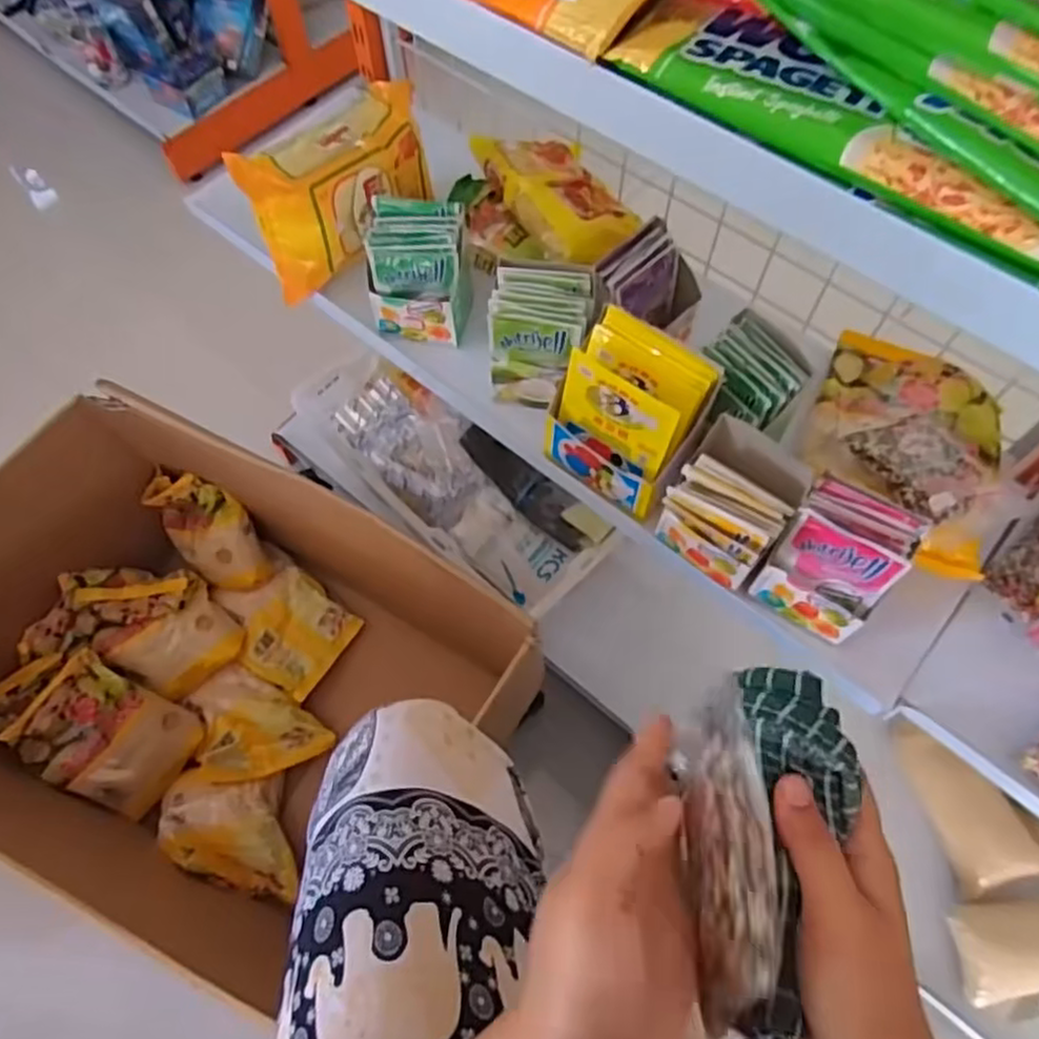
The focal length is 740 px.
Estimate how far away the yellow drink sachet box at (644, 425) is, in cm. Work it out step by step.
Edge pixels: (667, 333), (581, 483)
True span ≈ 14.0 cm
Apparent span = sqrt((667 - 581)^2 + (483 - 333)^2) = 173 px
Depth = focal length * true span / apparent span = 740 * 14.0 / 173 = 59.9 cm
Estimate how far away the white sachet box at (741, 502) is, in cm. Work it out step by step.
Edge pixels: (775, 442), (688, 564)
True span ≈ 11.7 cm
Apparent span = sqrt((775 - 688)^2 + (564 - 442)^2) = 150 px
Depth = focal length * true span / apparent span = 740 * 11.7 / 150 = 57.7 cm
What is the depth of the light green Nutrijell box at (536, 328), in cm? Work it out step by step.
Edge pixels: (544, 265), (544, 409)
True span ≈ 12.7 cm
Apparent span = 409 - 265 = 144 px
Depth = focal length * true span / apparent span = 740 * 12.7 / 144 = 65.3 cm
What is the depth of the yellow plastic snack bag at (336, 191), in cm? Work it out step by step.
Edge pixels: (258, 231), (423, 150)
True span ≈ 18.0 cm
Apparent span = sqrt((423 - 258)^2 + (231 - 150)^2) = 184 px
Depth = focal length * true span / apparent span = 740 * 18.0 / 184 = 72.4 cm
